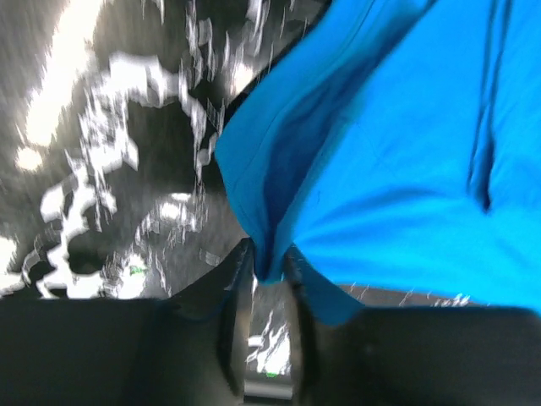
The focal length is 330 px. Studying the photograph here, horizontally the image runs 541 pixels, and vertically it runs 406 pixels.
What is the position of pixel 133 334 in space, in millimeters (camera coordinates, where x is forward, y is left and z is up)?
(31, 13, -12)

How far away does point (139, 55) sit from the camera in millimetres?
129

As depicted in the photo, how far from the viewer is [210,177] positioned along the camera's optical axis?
0.531 ft

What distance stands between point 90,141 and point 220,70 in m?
0.063

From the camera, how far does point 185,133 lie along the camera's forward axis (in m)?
0.148

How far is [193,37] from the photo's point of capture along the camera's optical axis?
13.1 centimetres

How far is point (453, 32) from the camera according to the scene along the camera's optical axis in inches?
5.86

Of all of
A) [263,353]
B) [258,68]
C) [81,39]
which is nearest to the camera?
[81,39]

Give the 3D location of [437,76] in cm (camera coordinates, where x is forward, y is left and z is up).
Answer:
(15.8, -8.0, 6.3)

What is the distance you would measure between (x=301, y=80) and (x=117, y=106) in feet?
0.257

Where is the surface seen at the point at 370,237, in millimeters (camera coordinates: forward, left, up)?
(194, -58, -18)

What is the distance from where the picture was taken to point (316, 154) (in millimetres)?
158

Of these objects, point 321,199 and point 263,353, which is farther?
point 263,353

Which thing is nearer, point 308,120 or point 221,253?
point 308,120

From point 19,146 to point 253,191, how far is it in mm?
98

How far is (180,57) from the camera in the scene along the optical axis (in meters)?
0.133

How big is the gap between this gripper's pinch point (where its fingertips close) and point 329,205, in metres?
0.043

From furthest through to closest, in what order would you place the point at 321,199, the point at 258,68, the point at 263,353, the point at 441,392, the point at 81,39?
1. the point at 263,353
2. the point at 321,199
3. the point at 258,68
4. the point at 81,39
5. the point at 441,392

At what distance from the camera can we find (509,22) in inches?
6.01

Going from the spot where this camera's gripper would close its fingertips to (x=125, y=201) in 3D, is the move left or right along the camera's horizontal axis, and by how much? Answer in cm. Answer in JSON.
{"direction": "left", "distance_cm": 6.8}

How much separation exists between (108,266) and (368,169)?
0.145 metres

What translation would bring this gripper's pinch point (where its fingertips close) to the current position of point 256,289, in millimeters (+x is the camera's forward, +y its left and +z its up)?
(59, 8, -33)

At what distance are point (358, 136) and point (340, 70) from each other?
0.032m

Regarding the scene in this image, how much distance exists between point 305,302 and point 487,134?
165 mm

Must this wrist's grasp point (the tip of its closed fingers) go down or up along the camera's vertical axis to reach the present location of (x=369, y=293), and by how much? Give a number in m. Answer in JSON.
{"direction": "down", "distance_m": 0.044}

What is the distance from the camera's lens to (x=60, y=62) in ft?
0.403
